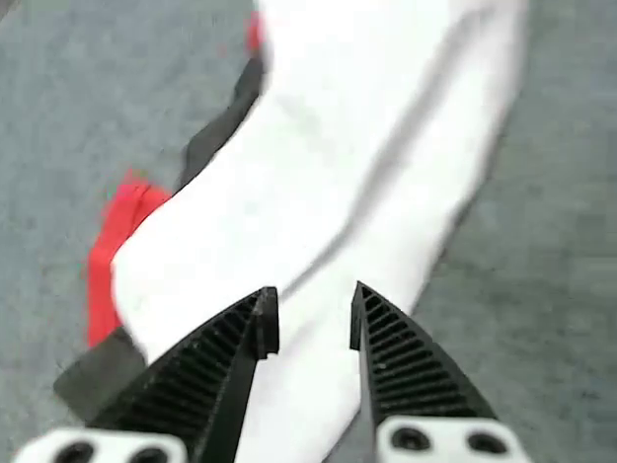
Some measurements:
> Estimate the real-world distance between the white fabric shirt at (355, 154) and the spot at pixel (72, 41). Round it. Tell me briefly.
Roughly 21 cm.
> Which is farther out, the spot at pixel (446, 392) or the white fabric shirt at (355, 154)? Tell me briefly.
The farther one is the white fabric shirt at (355, 154).
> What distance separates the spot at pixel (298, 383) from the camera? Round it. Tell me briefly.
It's 26 cm away.
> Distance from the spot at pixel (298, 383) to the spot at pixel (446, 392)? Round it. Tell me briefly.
They're about 18 cm apart.
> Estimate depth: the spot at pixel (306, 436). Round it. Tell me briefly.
The camera is 25 cm from the spot at pixel (306, 436).
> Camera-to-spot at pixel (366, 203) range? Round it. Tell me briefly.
26 cm from the camera.
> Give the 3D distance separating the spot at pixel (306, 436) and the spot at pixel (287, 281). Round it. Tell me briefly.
Roughly 9 cm.
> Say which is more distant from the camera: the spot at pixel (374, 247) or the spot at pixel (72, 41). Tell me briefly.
The spot at pixel (72, 41) lies farther out.
